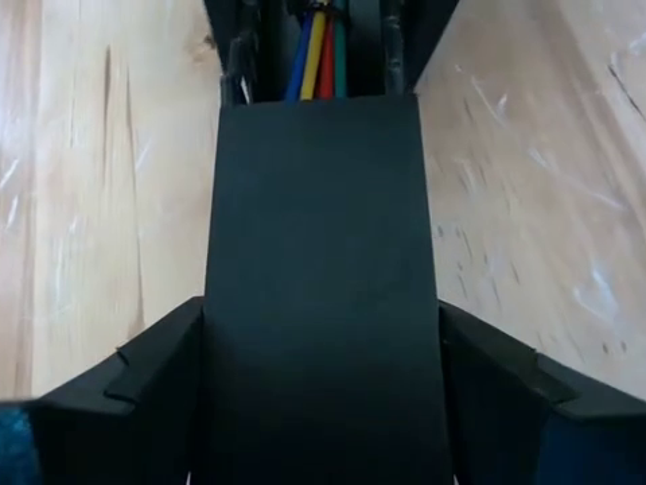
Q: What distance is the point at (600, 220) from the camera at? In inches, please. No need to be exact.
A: 5 inches
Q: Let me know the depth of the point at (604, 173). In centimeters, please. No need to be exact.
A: 14 centimeters
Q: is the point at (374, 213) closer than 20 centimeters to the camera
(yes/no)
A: yes
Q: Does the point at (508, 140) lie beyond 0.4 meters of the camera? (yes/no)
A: no
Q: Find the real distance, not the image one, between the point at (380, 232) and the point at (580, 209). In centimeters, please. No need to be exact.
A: 8 centimeters
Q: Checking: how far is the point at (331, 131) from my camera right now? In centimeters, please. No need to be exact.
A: 10 centimeters
